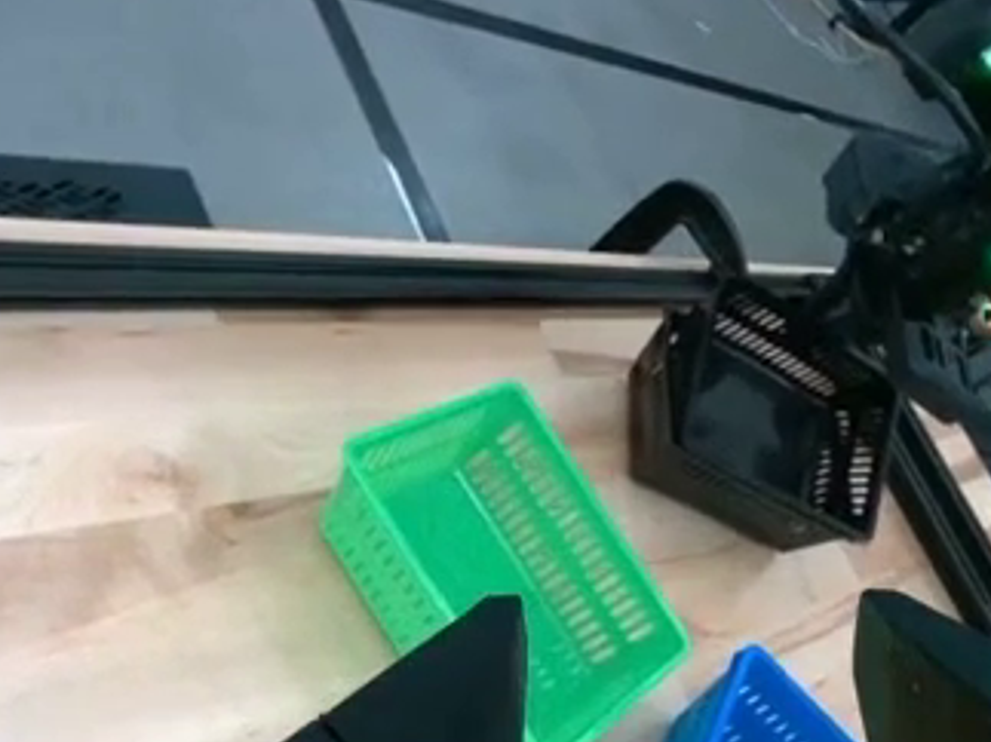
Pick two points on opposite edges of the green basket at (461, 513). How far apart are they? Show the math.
True size ≈ 15.4 cm
Edges: (398, 424), (602, 730)
Size in pixels = √((602 - 398)² + (730 - 424)²) = 368 px
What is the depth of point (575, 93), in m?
2.578
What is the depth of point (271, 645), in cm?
39.0
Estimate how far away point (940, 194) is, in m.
0.488
